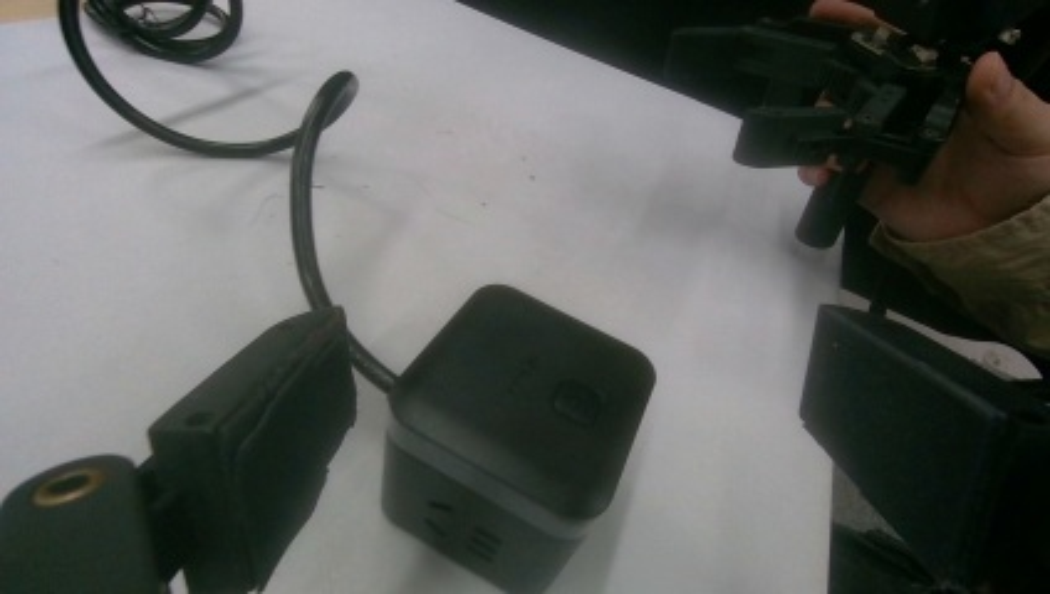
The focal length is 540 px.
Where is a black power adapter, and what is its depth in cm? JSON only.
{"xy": [518, 397], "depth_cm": 13.8}
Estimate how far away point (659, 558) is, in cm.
17.9
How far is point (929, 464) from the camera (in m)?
0.07
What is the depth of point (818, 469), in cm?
22.2
